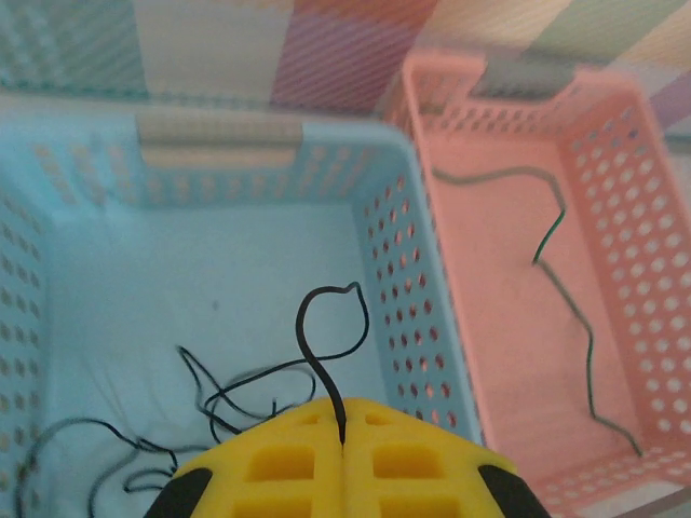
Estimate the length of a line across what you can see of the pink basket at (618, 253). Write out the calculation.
True size ~ 28.1 cm
Edges: (516, 100), (635, 486)
Apparent size = sqrt((635 - 516)**2 + (486 - 100)**2) = 404 px
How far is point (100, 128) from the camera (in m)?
0.190
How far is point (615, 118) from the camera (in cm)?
33.8
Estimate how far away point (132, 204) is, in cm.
24.8
